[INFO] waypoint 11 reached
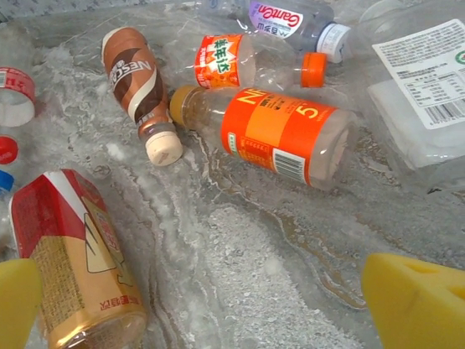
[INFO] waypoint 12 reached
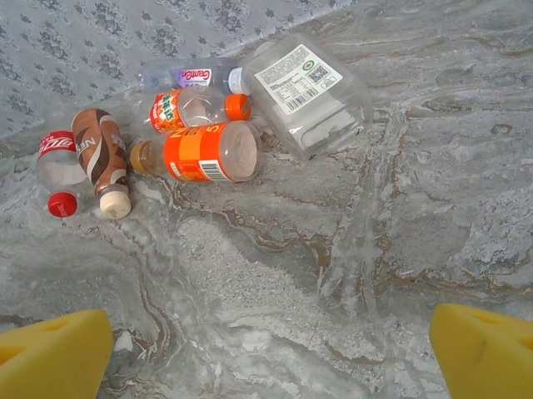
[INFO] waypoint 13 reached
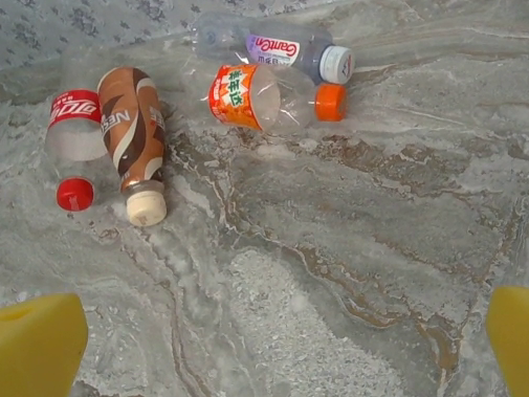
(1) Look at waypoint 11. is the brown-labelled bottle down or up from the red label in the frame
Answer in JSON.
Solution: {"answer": "up"}
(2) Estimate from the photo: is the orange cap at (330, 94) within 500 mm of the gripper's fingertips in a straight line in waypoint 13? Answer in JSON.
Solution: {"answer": true}
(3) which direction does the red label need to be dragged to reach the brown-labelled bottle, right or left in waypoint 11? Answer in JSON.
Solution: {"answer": "left"}
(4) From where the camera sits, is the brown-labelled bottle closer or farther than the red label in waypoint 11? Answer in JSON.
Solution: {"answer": "farther"}
